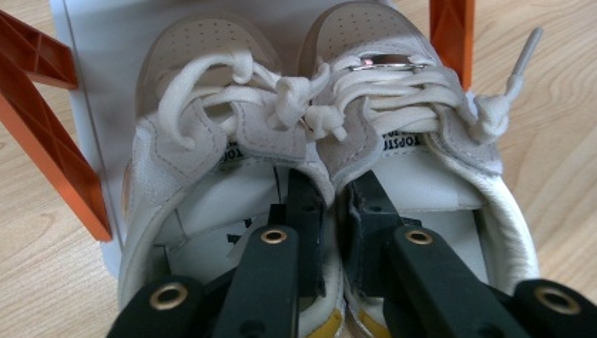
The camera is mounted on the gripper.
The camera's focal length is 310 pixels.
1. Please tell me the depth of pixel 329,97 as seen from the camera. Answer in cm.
10.0 cm
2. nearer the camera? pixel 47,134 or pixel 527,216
pixel 47,134
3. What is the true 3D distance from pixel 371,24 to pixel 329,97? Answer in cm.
5.0 cm
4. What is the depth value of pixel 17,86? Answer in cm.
13.5 cm
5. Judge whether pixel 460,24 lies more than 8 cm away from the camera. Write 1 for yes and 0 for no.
1
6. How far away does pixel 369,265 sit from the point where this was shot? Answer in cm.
7.6 cm
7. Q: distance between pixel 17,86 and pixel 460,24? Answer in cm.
23.6 cm
